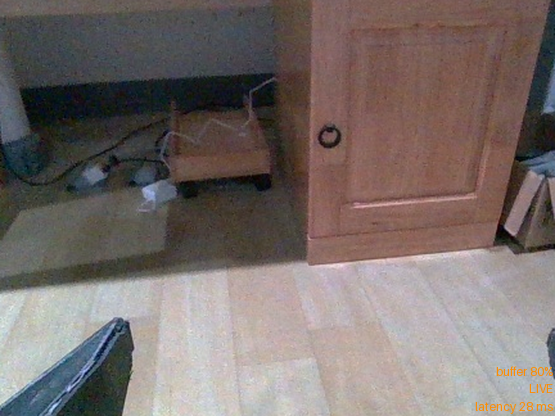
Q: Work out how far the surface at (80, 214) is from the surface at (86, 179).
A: 16.8 cm
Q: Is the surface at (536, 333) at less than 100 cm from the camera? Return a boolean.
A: true
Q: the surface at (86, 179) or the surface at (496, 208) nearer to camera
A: the surface at (496, 208)
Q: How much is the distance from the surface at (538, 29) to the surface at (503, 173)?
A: 27.9 cm
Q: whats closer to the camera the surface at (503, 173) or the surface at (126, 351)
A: the surface at (126, 351)
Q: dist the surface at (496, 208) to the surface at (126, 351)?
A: 107.4 cm
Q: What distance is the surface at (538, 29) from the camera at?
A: 88.5 cm
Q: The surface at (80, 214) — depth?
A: 126.5 cm
